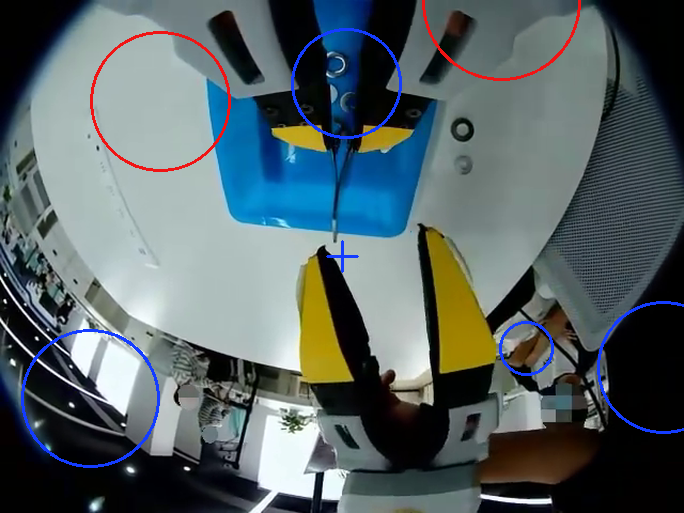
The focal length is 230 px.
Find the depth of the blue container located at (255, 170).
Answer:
Maybe 160 mm.
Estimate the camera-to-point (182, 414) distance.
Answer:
Somewhere near 2482 mm.
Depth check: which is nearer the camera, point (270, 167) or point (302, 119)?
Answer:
It's point (302, 119).
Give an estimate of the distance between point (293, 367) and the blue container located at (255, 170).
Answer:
Best guess: 594 mm.
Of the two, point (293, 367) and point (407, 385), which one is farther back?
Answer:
Farther: point (407, 385)
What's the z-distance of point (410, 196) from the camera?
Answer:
The camera is 129 mm from point (410, 196).
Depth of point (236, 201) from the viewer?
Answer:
Somewhere near 145 mm.
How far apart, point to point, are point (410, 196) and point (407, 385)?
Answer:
Roughly 4301 mm in a straight line.
